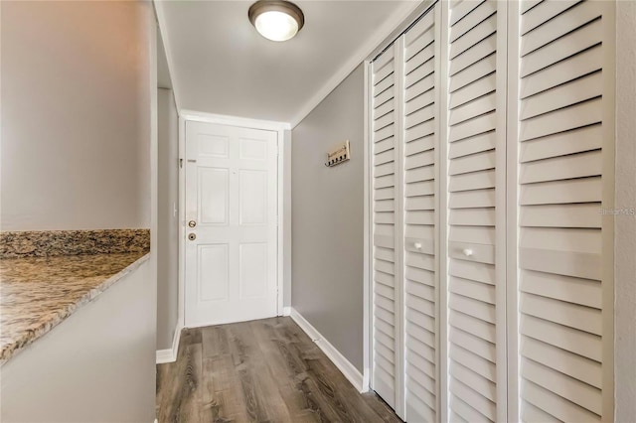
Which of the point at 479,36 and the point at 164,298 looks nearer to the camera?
the point at 479,36

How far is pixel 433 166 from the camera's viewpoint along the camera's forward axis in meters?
1.40

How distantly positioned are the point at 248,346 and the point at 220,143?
1.98m

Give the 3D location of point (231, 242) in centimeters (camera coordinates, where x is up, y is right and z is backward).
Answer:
(-33, -92, -318)

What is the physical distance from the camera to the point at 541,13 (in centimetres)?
94

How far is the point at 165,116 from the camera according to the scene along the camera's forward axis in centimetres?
229

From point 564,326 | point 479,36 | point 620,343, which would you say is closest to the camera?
point 620,343

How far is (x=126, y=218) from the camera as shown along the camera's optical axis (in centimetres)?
130

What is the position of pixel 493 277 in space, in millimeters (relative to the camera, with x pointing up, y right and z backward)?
(-243, 644, -1108)

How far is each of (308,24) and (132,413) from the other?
6.39ft

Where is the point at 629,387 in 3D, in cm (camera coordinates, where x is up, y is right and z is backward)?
(-41, 73, -71)

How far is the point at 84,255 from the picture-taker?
121 centimetres

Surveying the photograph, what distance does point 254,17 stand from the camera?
154 centimetres

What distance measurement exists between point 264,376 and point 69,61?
6.77ft

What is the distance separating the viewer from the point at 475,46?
117 cm

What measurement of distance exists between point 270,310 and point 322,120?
209 cm

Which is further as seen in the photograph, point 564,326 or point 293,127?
point 293,127

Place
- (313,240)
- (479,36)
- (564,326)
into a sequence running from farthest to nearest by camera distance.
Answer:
1. (313,240)
2. (479,36)
3. (564,326)

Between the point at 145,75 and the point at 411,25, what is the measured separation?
1.30m

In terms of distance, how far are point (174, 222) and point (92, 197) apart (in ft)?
4.36

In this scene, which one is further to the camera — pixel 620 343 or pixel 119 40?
pixel 119 40

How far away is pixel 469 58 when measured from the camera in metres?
1.20

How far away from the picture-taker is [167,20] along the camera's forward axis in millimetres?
1613
